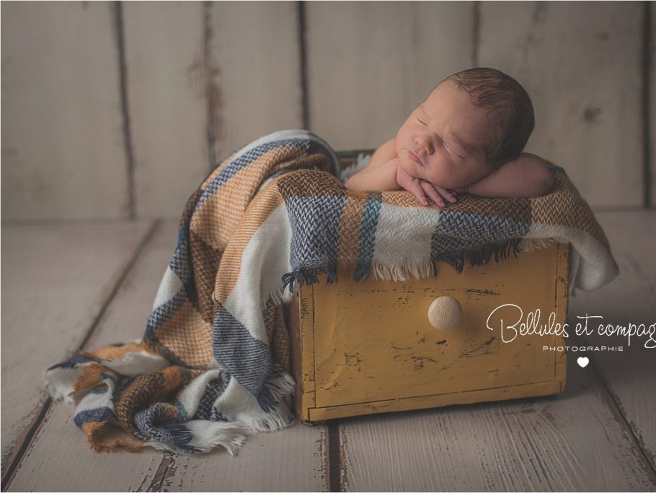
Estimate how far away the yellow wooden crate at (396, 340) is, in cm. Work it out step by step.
Edge pixels: (291, 342), (567, 310)
Actual size: about 38.7 cm
Apparent size = sqrt((567 - 291)^2 + (342 - 310)^2) = 278 px
Focal length: about 820 px
Depth = focal length * actual size / apparent size = 820 * 38.7 / 278 = 114.2 cm
